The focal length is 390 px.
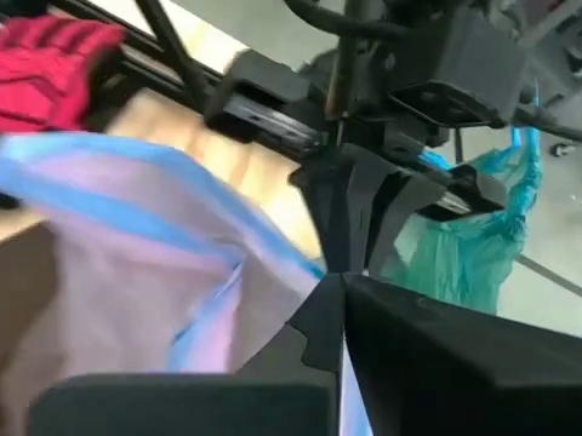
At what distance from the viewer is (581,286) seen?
2394 mm

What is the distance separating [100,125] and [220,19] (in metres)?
1.639

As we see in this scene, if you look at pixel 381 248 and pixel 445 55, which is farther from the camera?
pixel 381 248

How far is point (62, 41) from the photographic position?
42.5cm

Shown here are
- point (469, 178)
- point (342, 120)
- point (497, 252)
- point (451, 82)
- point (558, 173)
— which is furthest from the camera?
point (558, 173)

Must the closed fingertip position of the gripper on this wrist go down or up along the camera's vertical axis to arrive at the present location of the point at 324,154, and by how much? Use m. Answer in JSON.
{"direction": "up", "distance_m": 0.053}

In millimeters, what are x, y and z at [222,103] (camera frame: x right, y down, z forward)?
(-32, -54, 187)

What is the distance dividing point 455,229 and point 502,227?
4.6 centimetres

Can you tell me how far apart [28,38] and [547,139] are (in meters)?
3.517

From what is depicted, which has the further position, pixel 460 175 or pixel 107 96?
pixel 107 96

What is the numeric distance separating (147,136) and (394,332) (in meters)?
0.499

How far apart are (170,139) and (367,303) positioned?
1.602ft

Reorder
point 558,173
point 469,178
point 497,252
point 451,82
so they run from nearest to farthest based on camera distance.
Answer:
point 451,82, point 469,178, point 497,252, point 558,173

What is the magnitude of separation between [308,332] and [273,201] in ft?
1.612

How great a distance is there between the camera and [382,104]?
196mm

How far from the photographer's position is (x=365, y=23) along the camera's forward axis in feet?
0.675

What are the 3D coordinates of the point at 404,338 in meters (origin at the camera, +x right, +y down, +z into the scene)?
(0.019, 0.020, 0.066)

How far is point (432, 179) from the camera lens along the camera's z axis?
8.45 inches

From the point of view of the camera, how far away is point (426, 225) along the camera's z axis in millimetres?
435

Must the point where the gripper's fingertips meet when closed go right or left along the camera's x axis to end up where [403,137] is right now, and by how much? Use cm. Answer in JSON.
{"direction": "right", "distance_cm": 4.6}

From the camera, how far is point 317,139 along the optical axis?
209 millimetres

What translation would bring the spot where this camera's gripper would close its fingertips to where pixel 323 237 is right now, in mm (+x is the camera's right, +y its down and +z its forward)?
(3, -9, 98)

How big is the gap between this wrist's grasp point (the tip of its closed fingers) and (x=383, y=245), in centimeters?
9.9

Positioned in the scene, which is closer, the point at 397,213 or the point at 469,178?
the point at 397,213

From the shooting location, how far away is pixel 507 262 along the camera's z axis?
1.328 ft

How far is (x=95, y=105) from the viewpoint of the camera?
45.9 centimetres

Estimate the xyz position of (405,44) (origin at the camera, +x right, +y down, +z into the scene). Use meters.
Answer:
(0.056, -0.085, 0.190)
